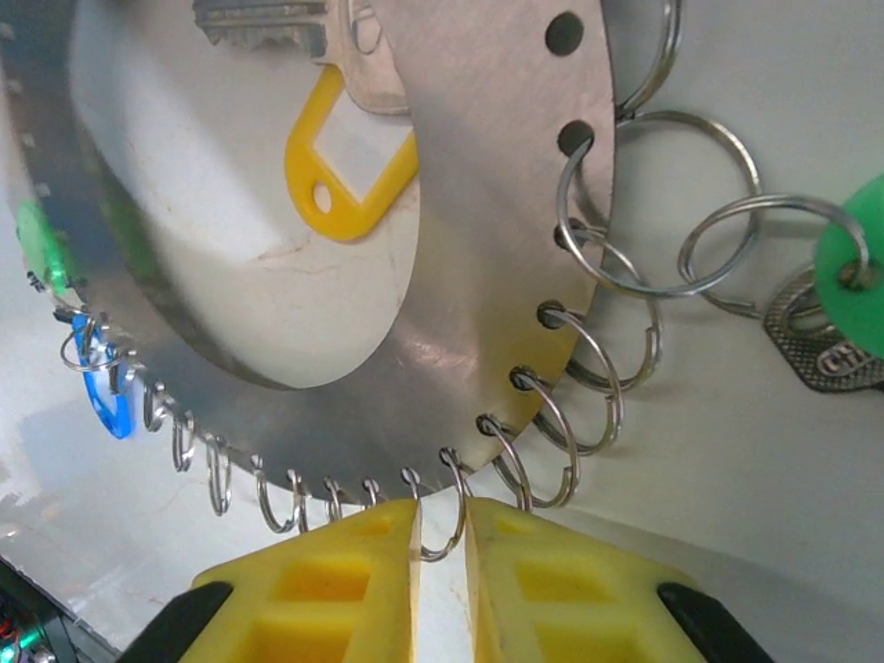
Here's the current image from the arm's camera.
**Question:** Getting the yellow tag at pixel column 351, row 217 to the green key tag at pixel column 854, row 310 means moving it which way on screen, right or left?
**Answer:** right

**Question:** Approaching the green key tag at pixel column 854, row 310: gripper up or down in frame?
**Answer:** up

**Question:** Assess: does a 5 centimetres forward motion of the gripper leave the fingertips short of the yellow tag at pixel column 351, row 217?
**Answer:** no

